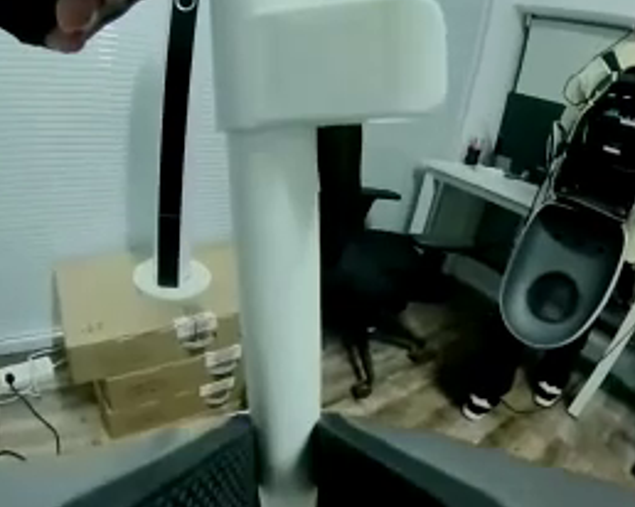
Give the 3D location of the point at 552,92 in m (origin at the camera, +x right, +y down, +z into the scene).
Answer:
(1.432, -0.948, 1.962)

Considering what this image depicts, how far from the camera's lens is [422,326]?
188.3cm

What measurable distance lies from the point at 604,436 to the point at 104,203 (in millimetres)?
2185

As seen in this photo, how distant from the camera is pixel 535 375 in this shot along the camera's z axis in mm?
1614

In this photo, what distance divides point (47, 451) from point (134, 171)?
927 millimetres

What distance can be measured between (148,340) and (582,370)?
205.5 cm

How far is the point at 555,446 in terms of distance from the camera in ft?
4.16

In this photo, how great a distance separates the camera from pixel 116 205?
1.16 metres

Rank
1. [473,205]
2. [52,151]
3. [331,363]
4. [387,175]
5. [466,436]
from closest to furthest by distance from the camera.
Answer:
[52,151] → [466,436] → [331,363] → [387,175] → [473,205]

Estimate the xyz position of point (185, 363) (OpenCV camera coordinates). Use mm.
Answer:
(-372, 317, 1007)

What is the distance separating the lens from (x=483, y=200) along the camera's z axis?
2546 millimetres

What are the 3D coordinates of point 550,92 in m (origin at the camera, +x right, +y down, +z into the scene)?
(1.421, -0.952, 1.972)

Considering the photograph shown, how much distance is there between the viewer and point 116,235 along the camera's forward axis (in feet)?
3.97

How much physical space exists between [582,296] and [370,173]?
3.495 feet

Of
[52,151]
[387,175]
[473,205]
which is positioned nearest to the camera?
[52,151]

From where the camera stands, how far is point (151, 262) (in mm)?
1177

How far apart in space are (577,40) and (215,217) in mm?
2230

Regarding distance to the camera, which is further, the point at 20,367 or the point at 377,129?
the point at 377,129

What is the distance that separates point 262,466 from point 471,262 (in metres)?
2.71

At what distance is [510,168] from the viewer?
2054 mm

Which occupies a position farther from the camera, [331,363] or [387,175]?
[387,175]

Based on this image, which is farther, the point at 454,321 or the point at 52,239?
the point at 454,321

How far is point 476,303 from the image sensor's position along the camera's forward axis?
2195 mm
